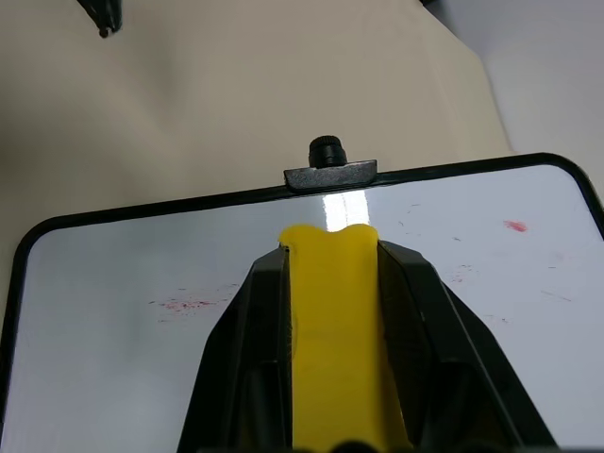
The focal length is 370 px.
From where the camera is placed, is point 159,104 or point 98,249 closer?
point 98,249

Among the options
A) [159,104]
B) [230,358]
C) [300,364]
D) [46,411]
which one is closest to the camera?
[230,358]

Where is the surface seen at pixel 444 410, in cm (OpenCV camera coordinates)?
(2.6, 3.2, 6.4)

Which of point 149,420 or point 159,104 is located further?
point 159,104

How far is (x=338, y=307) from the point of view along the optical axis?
9.2cm

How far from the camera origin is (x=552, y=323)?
0.114 metres

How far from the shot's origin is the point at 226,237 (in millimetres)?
124

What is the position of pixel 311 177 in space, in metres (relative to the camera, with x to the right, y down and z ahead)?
(0.005, -0.017, 0.128)

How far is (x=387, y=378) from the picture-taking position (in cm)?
8.4

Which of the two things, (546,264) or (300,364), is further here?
(546,264)

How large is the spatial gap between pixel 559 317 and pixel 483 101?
1.214 ft

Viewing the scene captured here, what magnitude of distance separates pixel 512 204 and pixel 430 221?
0.029m

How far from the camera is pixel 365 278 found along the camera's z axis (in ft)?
0.315

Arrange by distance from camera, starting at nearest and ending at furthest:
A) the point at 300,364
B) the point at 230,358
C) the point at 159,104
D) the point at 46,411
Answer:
the point at 230,358, the point at 300,364, the point at 46,411, the point at 159,104

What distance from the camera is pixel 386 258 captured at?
9.1 centimetres

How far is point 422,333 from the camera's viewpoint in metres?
0.065

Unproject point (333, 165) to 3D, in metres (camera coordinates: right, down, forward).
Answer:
(0.012, -0.021, 0.128)

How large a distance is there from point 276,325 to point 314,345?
0.023 metres

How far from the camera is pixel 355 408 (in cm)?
8.1

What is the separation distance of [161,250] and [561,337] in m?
0.128

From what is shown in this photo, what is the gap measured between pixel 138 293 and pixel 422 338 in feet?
0.298

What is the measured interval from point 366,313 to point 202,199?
6.9cm

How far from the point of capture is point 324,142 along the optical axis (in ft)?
0.421
